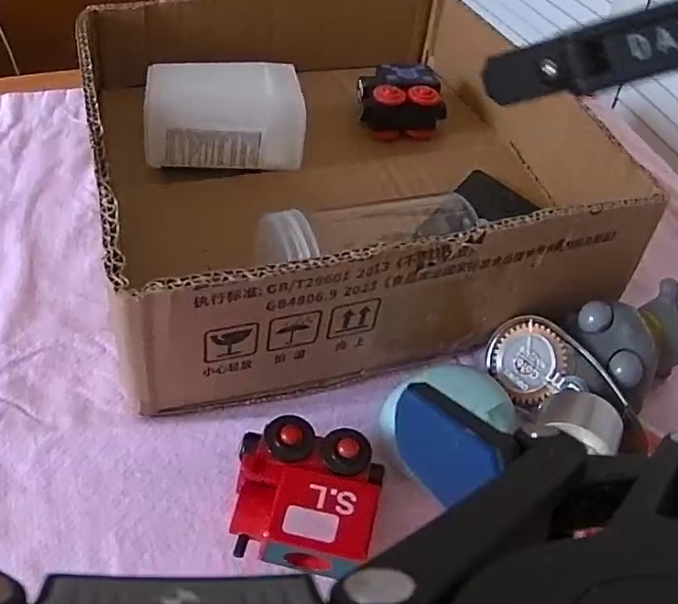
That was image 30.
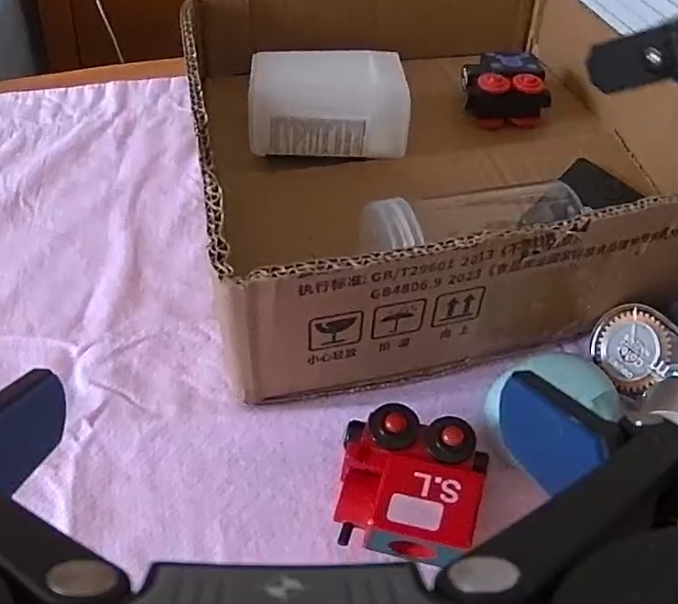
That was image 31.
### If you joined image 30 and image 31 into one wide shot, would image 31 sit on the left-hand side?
yes

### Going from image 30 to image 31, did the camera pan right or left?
left

